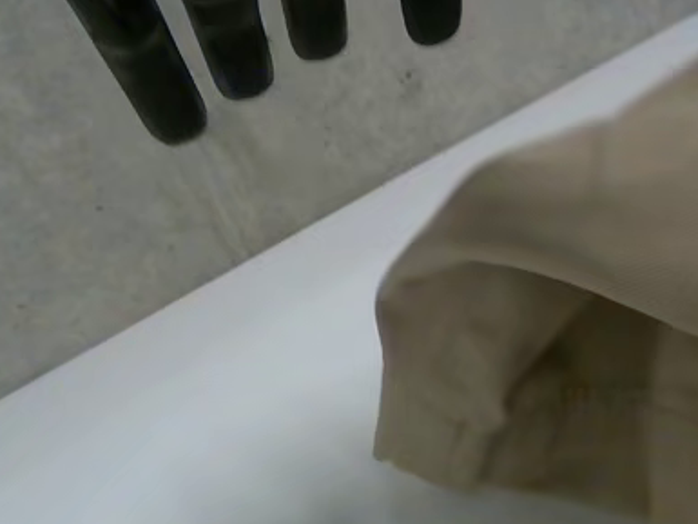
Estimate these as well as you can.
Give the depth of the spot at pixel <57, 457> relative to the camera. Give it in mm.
405 millimetres or so.

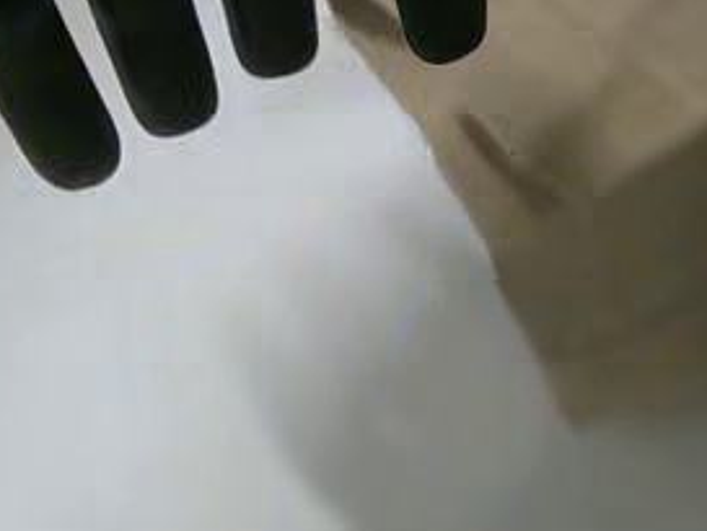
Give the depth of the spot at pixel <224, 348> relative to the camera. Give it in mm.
336 millimetres or so.

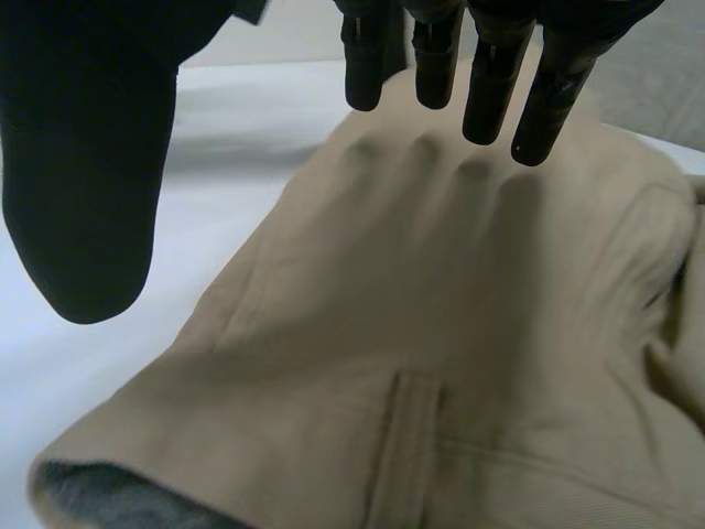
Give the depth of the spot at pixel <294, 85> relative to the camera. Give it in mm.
665 millimetres or so.

